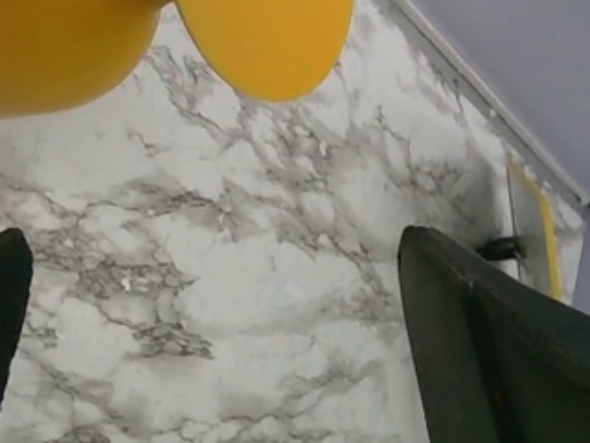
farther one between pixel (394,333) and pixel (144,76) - pixel (394,333)
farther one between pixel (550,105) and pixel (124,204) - pixel (550,105)
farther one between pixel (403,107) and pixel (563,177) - pixel (563,177)
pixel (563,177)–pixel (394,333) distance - 15.3 inches
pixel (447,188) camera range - 28.2 inches
